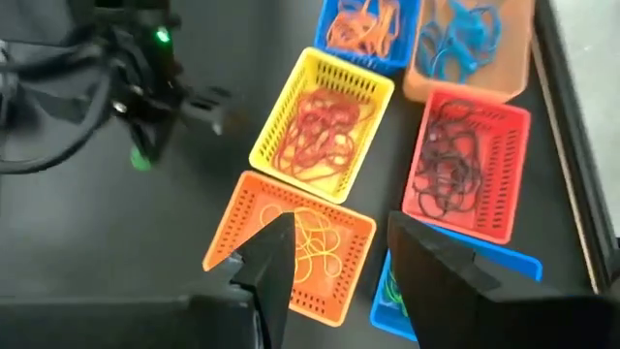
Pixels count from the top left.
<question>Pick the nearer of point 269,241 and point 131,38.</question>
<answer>point 269,241</answer>
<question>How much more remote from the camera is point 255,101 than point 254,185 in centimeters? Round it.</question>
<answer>6</answer>
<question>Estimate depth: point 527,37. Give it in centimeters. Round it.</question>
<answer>36</answer>
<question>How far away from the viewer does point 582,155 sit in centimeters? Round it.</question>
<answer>38</answer>
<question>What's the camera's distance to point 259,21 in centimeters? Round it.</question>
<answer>44</answer>
